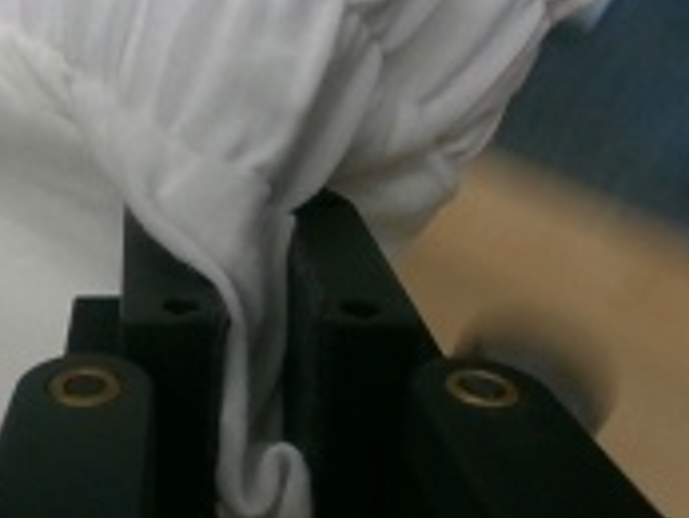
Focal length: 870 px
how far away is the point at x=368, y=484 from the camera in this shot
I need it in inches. 3.3 inches
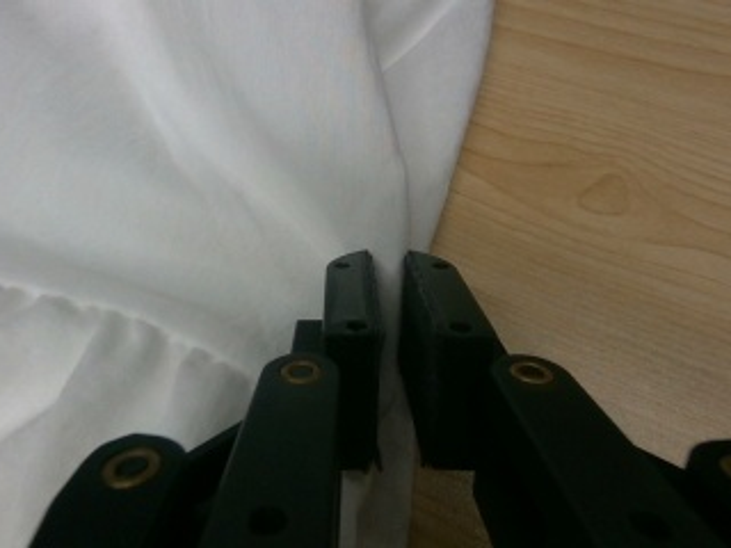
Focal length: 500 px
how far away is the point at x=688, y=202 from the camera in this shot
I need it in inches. 5.2 inches
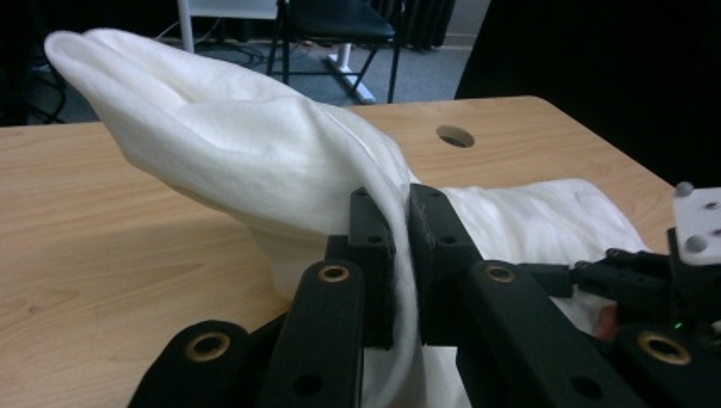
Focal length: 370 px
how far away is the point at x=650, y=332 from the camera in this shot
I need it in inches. 2.4 inches
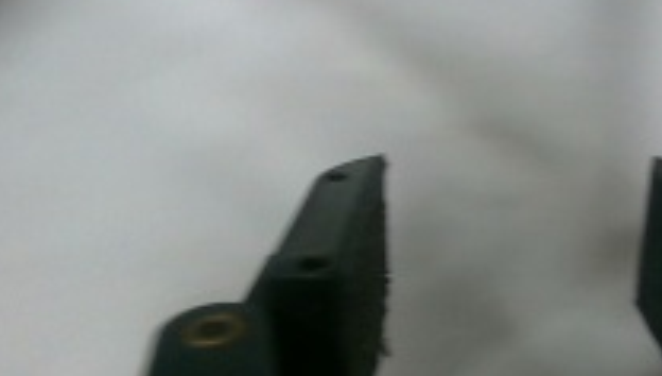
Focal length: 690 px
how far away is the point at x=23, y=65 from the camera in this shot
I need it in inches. 9.3 inches
